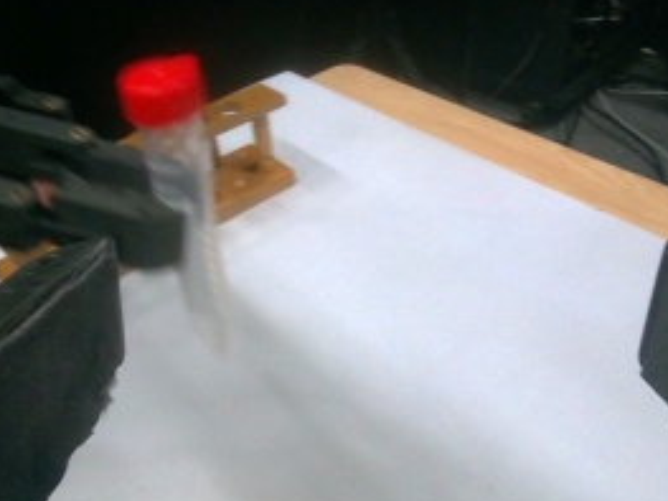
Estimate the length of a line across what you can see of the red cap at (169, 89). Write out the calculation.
True span ≈ 2.2 cm
Endpoints: (121, 99), (201, 83)
Span in pixels = sqrt((201 - 121)^2 + (99 - 83)^2) = 82 px
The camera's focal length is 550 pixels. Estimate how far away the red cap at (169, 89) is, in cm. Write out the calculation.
Depth = focal length * true span / span in pixels = 550 * 2.2 / 82 = 14.8 cm
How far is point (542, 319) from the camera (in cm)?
35.8
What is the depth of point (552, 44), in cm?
150.3
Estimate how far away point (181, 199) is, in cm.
16.9
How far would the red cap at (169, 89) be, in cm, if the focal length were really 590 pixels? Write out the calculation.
Depth = focal length * true span / span in pixels = 590 * 2.2 / 82 = 15.8 cm
